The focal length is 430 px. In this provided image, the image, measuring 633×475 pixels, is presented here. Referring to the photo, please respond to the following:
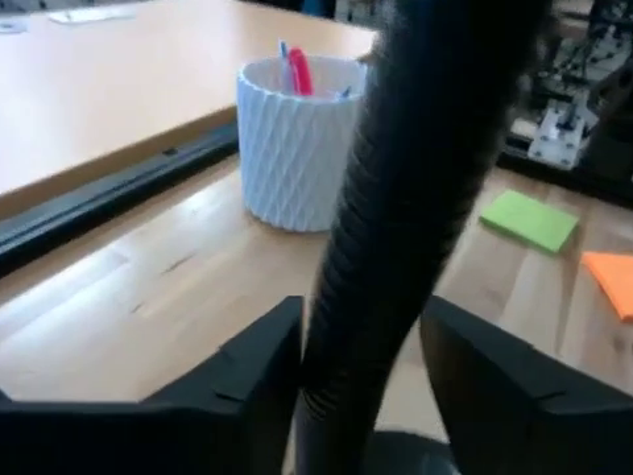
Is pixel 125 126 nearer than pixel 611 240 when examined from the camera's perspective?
No

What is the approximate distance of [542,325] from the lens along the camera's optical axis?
31.3 centimetres

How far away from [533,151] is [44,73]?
2.488 ft

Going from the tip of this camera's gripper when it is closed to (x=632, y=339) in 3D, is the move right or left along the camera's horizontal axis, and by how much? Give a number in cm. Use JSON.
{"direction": "right", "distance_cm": 22.1}

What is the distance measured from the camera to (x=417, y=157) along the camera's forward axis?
0.197ft

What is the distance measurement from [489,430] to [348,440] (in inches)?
1.47

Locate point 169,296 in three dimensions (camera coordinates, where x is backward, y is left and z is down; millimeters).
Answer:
(-313, 107, 43)

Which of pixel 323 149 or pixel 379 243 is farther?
pixel 323 149

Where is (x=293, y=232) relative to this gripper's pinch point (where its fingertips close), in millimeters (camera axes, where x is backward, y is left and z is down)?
(-274, 33, -24)

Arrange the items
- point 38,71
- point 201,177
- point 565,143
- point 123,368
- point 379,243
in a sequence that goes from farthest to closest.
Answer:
point 38,71 → point 565,143 → point 201,177 → point 123,368 → point 379,243

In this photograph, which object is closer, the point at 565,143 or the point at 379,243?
the point at 379,243

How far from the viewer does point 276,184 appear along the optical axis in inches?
13.91

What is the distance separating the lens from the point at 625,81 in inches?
16.53

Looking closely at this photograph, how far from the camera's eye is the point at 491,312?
0.321 meters

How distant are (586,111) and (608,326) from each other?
395 mm

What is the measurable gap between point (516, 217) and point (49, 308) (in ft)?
1.343

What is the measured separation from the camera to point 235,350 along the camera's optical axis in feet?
0.243

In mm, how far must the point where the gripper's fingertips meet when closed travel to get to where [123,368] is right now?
212

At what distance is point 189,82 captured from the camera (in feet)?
2.372

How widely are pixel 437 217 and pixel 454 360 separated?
34 mm

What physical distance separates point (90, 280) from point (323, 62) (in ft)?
0.864

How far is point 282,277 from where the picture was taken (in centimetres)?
33.7

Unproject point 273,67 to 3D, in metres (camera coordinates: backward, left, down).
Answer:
(-0.371, 0.037, -0.146)

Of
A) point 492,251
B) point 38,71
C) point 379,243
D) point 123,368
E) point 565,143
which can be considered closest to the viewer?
point 379,243

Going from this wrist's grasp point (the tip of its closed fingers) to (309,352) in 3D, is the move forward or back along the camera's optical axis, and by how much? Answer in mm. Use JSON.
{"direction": "back", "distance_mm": 19}

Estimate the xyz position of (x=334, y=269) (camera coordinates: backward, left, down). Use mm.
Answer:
(-77, -3, 6)

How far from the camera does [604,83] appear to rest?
44.2 centimetres
